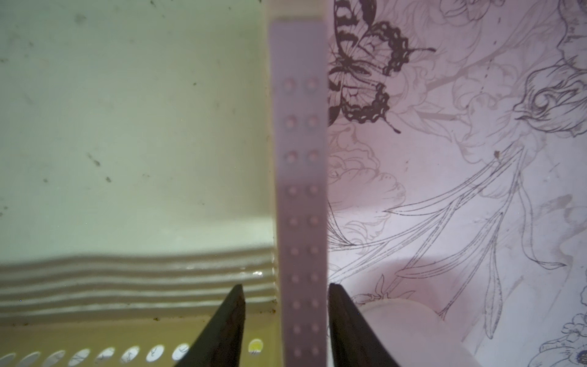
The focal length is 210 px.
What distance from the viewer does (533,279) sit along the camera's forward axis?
0.148 metres

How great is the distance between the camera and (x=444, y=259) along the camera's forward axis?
0.468ft

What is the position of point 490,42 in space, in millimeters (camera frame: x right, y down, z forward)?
(115, -73, 117)

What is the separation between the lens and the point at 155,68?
111mm

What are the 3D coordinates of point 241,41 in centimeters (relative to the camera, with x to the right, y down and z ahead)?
(-2.5, -7.0, 11.1)

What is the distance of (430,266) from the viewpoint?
0.143m

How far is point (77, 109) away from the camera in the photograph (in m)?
0.114

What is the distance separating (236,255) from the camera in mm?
133

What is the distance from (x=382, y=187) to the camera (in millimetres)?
131

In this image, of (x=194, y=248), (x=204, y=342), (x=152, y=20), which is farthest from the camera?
(x=194, y=248)

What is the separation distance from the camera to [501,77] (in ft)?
0.397

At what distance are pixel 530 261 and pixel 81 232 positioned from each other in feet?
0.986

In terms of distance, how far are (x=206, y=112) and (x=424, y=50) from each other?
0.419 feet

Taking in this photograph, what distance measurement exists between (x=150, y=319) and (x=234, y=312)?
0.106m

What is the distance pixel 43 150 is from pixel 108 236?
2.24 inches

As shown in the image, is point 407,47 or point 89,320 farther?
point 89,320

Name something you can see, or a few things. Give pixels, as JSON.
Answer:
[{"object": "box", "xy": [300, 158]}]

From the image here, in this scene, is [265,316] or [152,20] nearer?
[152,20]
